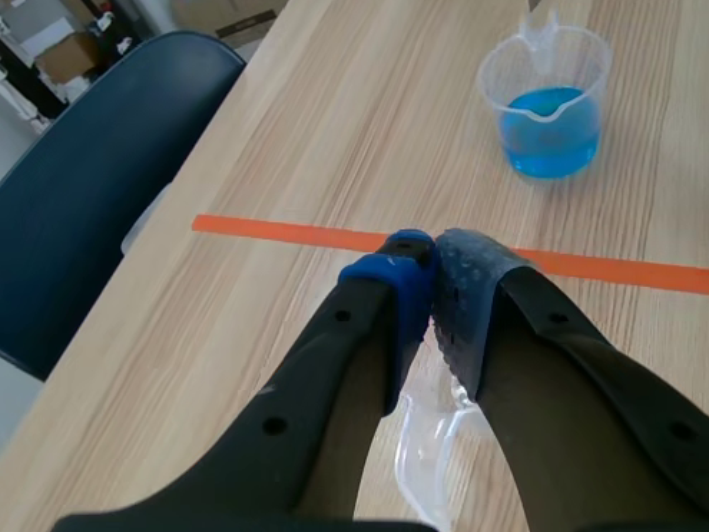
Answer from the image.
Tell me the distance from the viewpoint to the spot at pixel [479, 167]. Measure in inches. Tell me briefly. Roughly 19.1 inches.
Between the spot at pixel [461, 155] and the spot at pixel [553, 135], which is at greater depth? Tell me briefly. The spot at pixel [461, 155], by depth.
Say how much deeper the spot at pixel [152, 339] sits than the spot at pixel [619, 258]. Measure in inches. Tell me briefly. Depth difference is 4.6 inches.
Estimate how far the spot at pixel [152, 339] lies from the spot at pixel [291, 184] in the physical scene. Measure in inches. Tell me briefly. About 7.6 inches apart.
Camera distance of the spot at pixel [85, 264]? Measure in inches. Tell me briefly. It's about 25.5 inches away.
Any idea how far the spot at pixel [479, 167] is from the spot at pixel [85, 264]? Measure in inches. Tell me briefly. Estimated: 17.8 inches.
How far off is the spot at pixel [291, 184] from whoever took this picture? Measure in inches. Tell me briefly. The depth is 22.0 inches.
